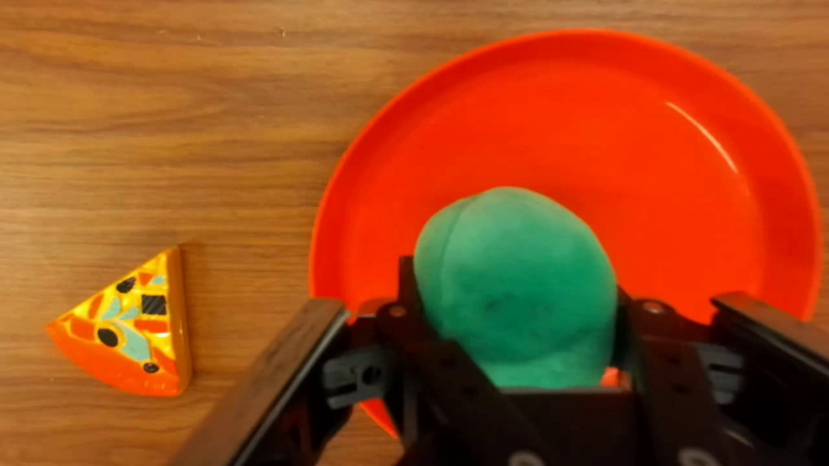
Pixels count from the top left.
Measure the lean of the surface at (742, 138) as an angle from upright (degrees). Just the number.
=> 38
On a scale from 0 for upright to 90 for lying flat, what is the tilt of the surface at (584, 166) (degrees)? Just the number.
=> 88
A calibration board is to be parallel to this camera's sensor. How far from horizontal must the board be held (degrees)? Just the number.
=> 17
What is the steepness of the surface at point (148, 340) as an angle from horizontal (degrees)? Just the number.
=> 3
